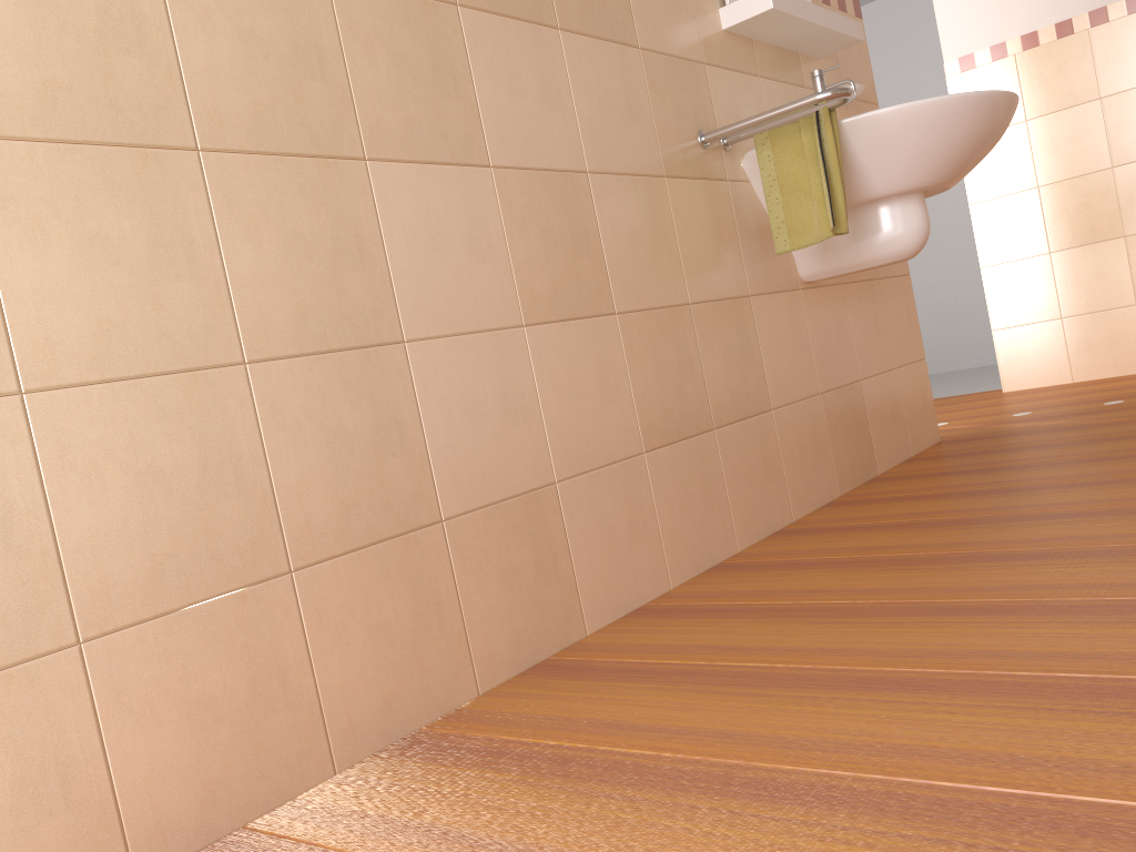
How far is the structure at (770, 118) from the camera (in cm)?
211.3
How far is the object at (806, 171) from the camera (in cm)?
216.1
